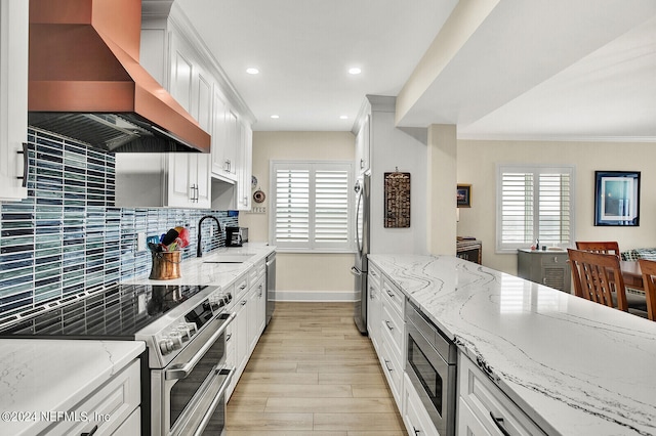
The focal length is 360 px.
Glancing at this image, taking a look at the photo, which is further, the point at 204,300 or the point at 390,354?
the point at 390,354

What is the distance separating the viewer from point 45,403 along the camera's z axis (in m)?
0.79

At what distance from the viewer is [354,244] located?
5.27 metres

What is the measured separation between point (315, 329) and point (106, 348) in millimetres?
3063

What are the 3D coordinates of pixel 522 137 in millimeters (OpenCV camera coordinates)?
(2995, -1241, 5488)

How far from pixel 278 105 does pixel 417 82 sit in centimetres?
180

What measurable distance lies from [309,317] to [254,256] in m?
1.43

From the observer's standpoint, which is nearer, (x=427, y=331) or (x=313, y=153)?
(x=427, y=331)

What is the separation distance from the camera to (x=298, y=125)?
16.3 ft

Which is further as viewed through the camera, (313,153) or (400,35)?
(313,153)

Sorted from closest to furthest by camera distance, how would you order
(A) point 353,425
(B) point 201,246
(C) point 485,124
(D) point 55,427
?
(D) point 55,427 → (A) point 353,425 → (B) point 201,246 → (C) point 485,124

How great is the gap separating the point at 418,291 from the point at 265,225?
12.0ft

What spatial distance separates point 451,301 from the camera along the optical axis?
5.68 ft

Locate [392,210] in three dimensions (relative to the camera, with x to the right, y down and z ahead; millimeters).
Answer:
(682, -82, 3789)

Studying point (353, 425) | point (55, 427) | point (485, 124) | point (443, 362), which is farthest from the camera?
point (485, 124)

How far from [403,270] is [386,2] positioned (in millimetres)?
1782

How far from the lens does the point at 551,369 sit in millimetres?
965

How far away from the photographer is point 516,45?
1888mm

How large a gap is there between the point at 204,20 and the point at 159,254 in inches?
60.3

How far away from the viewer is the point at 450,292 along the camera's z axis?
194cm

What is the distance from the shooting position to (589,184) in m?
5.55

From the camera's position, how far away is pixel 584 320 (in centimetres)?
144

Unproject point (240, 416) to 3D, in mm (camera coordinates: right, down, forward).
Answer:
(-566, 1281, 2299)
